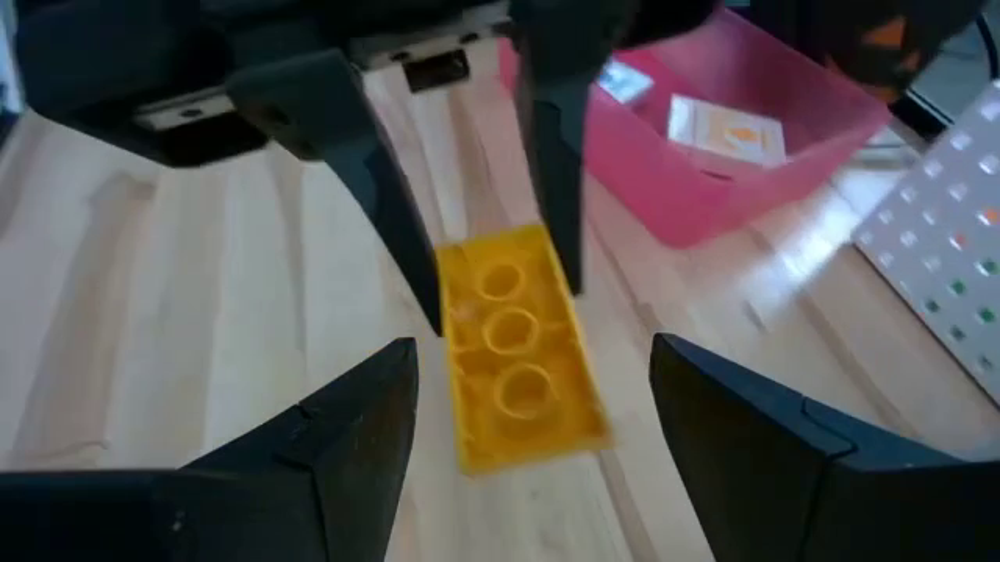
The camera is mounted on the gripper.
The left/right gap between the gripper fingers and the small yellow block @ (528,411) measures 4 mm to the left.
